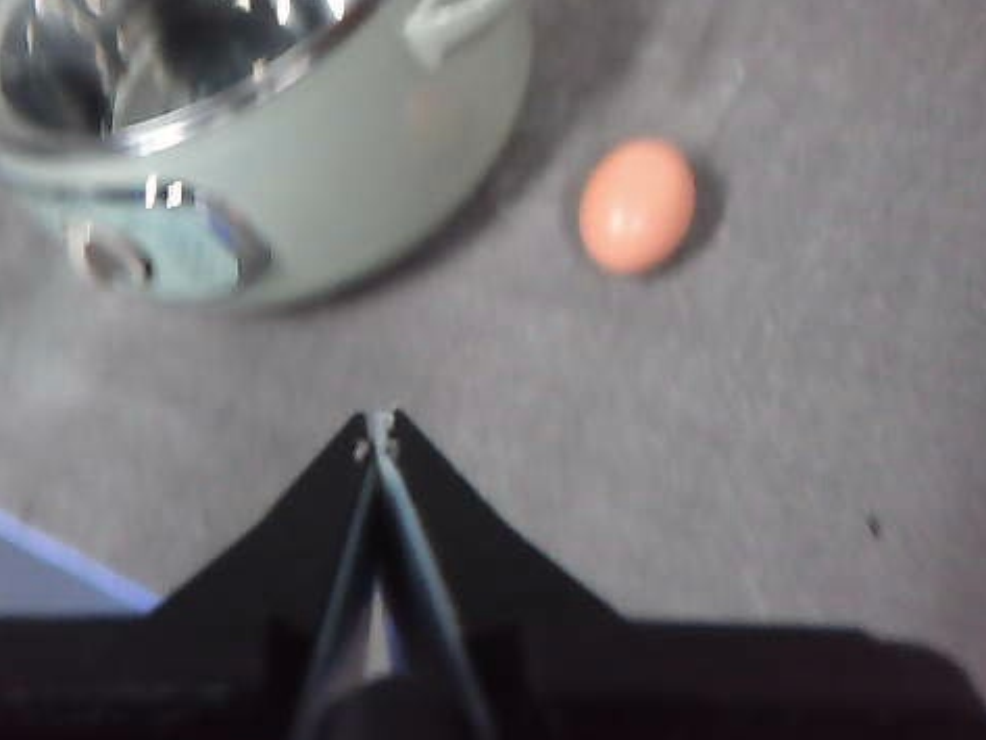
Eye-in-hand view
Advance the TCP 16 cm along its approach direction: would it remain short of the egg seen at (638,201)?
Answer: yes
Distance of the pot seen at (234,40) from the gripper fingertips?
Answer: 40.8 cm
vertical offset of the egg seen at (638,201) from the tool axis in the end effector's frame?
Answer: 3.9 cm down
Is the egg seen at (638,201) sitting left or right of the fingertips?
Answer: right
